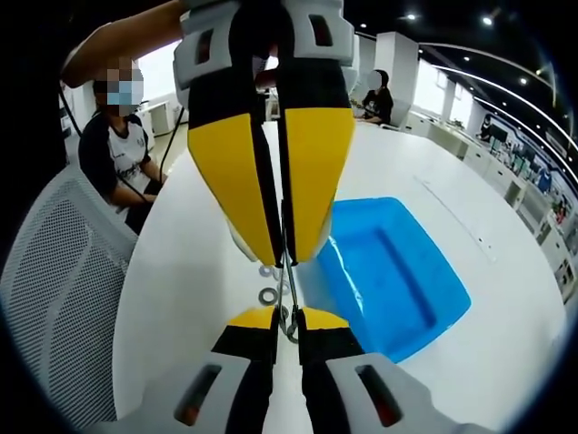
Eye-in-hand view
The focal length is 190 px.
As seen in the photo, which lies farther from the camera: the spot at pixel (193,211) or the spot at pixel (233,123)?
the spot at pixel (193,211)
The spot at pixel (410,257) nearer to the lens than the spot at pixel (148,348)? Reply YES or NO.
NO
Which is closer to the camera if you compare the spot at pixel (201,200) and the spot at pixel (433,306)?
the spot at pixel (433,306)
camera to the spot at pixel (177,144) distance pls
264.0 centimeters
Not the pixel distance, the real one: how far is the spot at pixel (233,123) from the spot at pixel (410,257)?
23.0 centimeters
